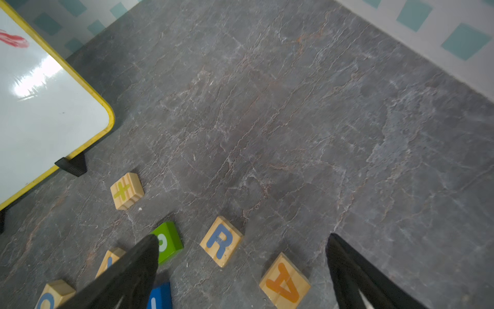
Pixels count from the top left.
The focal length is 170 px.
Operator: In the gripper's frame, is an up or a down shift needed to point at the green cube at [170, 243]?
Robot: Move down.
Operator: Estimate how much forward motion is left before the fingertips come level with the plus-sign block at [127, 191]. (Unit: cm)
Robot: Roughly 9.7 centimetres ahead of the tips.
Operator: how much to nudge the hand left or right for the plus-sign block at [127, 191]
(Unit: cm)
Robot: From here, 13.7 centimetres to the left.
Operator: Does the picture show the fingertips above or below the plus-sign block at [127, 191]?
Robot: In the picture, the fingertips are below the plus-sign block at [127, 191].
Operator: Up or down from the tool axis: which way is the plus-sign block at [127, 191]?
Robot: It's down.
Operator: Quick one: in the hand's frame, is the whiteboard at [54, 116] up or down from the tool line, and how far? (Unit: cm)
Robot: Move 2.8 centimetres up.
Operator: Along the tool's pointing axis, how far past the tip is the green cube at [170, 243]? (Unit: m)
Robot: Approximately 0.051 metres.
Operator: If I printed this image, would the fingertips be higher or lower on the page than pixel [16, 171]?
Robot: The fingertips are lower in the image.
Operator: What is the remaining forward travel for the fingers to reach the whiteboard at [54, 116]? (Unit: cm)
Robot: I'd say 14.0 centimetres.
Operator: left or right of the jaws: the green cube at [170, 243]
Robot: Left, no doubt.
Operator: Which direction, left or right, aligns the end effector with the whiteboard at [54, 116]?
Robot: Confirmed: left.
